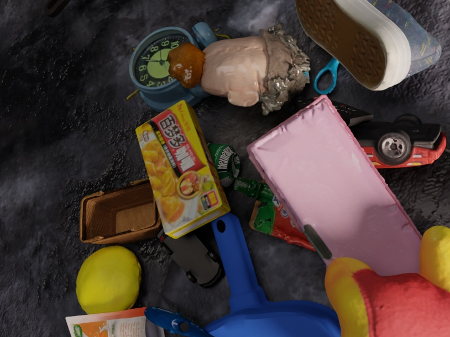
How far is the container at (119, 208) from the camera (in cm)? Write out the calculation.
Edge pixels: (79, 215), (159, 216)
Real size ≈ 10.2 cm
Size in the image = √((159 - 79)² + (216 - 215)²) = 80 px
Focal length ≈ 510 px
Distance = focal length × real size / size in the image = 510 × 10.2 / 80 = 65.0 cm
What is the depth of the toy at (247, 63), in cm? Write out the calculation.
Edge pixels: (183, 86), (309, 61)
Real size ≈ 15.5 cm
Size in the image = √((309 - 183)² + (86 - 61)²) = 128 px
Distance = focal length × real size / size in the image = 510 × 15.5 / 128 = 61.8 cm
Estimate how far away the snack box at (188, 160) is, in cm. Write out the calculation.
Edge pixels: (158, 114), (200, 227)
Real size ≈ 14.0 cm
Size in the image = √((200 - 158)² + (227 - 114)²) = 121 px
Distance = focal length × real size / size in the image = 510 × 14.0 / 121 = 59.0 cm
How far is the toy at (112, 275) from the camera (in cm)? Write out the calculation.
Edge pixels: (108, 246), (108, 312)
Real size ≈ 8.4 cm
Size in the image = 312 - 246 = 66 px
Distance = focal length × real size / size in the image = 510 × 8.4 / 66 = 64.9 cm
